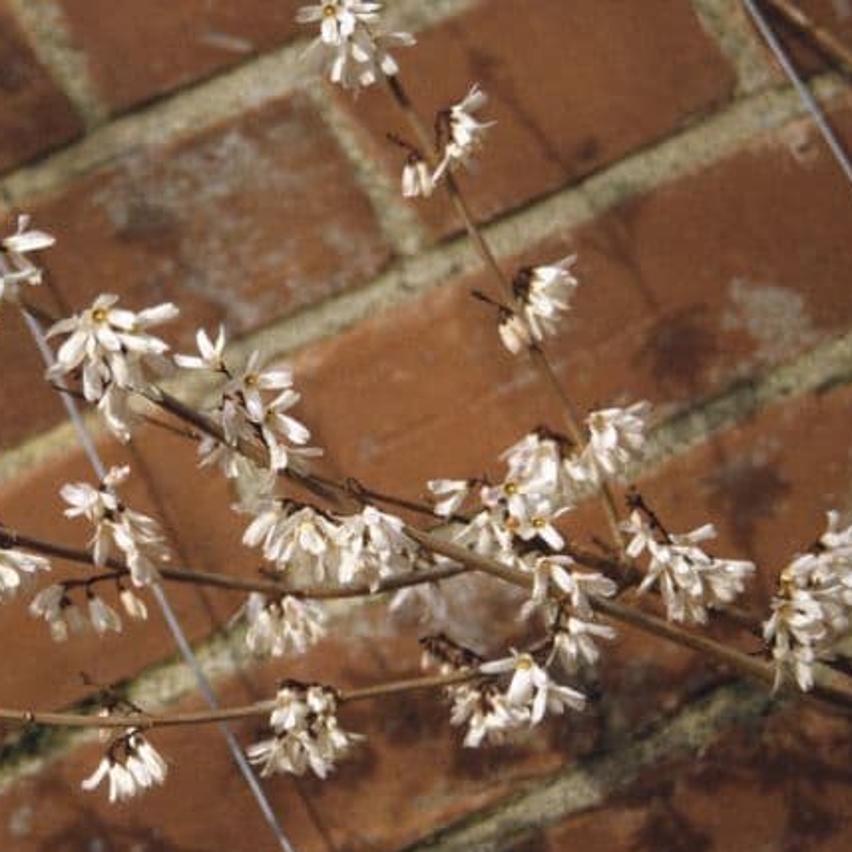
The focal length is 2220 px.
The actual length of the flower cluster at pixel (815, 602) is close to 5 centimeters.
